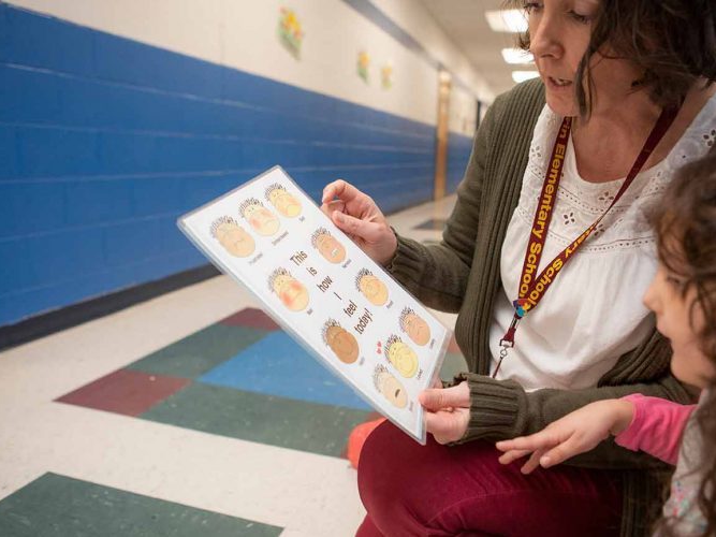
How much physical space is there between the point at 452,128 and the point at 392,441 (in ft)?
31.1

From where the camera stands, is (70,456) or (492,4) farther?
(492,4)

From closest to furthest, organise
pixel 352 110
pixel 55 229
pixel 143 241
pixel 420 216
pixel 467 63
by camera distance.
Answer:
pixel 55 229
pixel 143 241
pixel 352 110
pixel 420 216
pixel 467 63

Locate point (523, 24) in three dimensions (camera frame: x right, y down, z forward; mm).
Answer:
(327, -483, 1080)

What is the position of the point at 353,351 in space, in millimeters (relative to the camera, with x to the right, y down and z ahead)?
(-5, 101, 670)

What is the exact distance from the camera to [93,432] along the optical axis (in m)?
1.46

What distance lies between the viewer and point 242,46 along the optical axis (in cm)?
322

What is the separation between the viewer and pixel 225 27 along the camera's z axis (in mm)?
3057

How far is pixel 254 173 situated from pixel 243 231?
2.87 m

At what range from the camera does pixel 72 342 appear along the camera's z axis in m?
2.08

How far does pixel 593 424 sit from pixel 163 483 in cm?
100

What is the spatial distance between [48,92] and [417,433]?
2.03m

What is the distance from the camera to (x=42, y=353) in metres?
1.96

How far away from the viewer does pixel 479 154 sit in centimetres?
100

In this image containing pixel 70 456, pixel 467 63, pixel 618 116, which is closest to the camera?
pixel 618 116

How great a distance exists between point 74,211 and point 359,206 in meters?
1.73

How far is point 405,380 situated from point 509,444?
0.48 ft

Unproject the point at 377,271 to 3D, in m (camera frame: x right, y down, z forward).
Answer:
(0.03, 0.00, 0.81)

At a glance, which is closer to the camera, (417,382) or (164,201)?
(417,382)

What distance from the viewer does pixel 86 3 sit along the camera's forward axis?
217cm

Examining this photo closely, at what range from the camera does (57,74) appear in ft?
6.80

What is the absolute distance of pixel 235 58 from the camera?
125 inches

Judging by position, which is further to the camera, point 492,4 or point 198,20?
point 492,4
